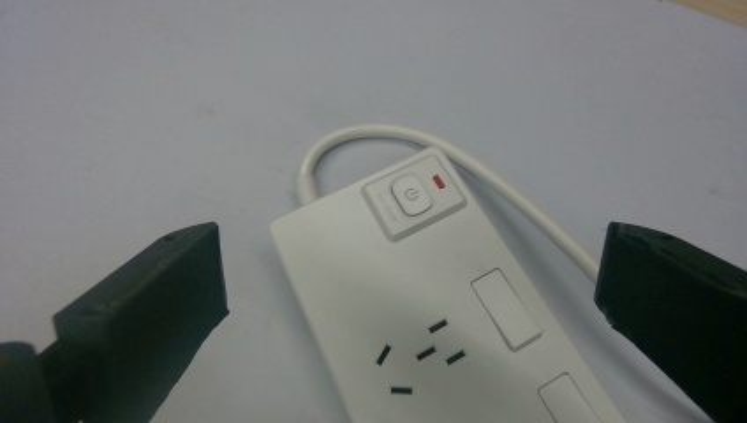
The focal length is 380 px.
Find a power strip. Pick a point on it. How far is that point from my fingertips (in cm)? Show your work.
Where the fingertips would meet: at (403, 233), depth ≈ 11.2 cm
Power strip: at (446, 348), depth ≈ 14.2 cm
Forward = object depth - fingertip depth = 14.2 - 11.2 = 3.0 cm
Right of the fingertips ≈ 1.9 cm
Down from the fingertips ≈ 4.4 cm
Straight-line distance = √(forward² + right² + down²) = √(3.0² + 1.9² + 4.4²) = 5.7 cm
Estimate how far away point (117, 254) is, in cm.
18.2
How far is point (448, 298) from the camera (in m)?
0.15
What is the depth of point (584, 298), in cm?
17.2
